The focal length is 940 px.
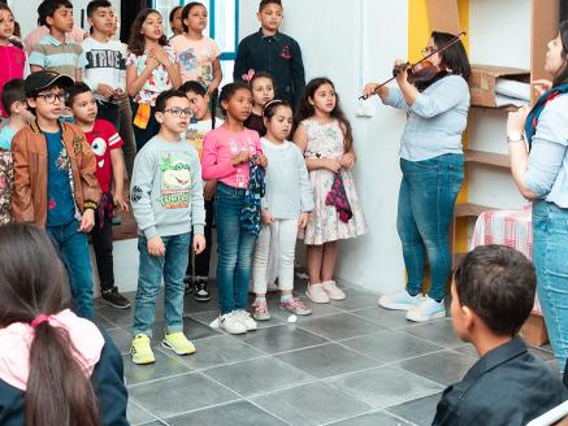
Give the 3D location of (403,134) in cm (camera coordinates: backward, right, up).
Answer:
(-547, 67, 45)

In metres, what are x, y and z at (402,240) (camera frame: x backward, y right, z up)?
(-5.49, 0.67, -0.16)

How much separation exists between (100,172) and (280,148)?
1.03 meters

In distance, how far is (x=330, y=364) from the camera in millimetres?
4418

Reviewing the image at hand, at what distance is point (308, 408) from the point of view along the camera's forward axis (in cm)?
383

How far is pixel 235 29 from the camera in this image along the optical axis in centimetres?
701

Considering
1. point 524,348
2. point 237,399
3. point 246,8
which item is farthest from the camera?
point 246,8

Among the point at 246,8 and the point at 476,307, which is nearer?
the point at 476,307

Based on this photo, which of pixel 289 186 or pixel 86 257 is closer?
pixel 86 257

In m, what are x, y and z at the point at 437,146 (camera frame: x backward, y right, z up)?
(-5.21, 0.82, 0.37)

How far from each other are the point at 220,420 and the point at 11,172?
1.34 metres

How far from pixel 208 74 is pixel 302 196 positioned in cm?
134

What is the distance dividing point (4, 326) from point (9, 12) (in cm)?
372

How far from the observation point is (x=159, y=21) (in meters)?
5.80

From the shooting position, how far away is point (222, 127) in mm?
4924

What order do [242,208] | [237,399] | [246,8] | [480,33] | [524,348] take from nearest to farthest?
[524,348], [237,399], [242,208], [480,33], [246,8]

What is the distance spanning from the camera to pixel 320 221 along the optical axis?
5.52 m

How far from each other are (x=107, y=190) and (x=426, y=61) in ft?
6.44

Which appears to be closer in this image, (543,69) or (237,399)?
(237,399)

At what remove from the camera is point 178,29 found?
6.49 metres

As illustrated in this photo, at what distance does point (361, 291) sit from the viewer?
5925 mm

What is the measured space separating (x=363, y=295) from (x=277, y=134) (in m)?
1.28

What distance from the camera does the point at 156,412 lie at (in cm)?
371
